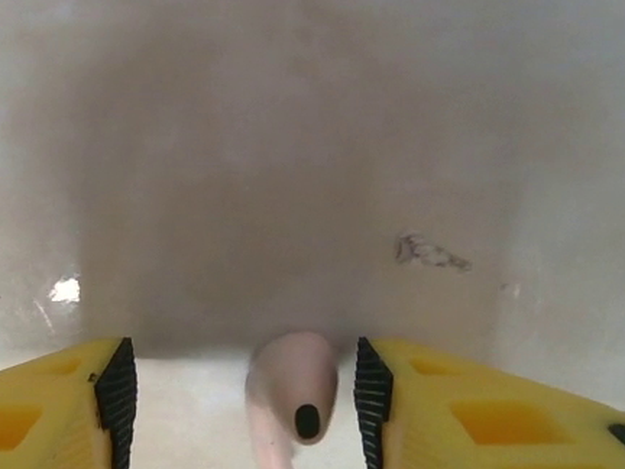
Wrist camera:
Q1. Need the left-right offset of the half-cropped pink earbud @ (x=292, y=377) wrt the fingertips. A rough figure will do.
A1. 7 millimeters right.

